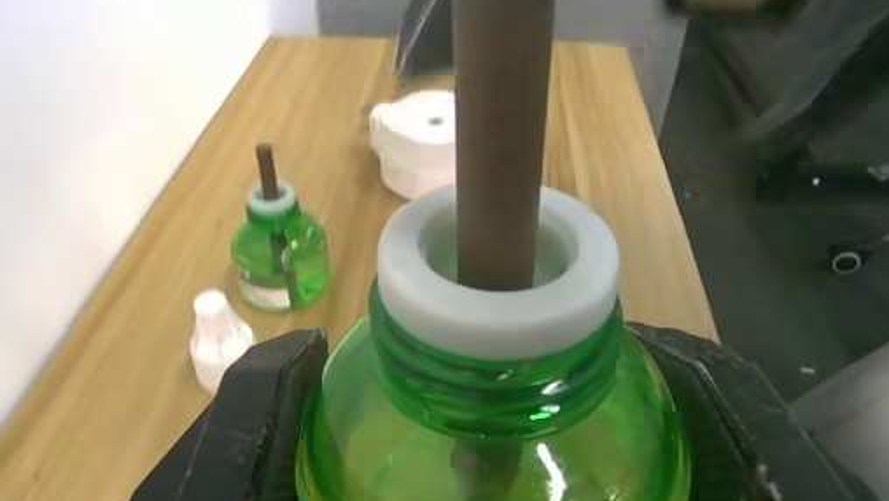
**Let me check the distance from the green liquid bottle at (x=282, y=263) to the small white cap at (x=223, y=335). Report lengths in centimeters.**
4.7

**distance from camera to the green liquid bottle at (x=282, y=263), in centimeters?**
30.4

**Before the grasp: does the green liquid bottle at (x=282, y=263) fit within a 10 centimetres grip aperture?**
yes

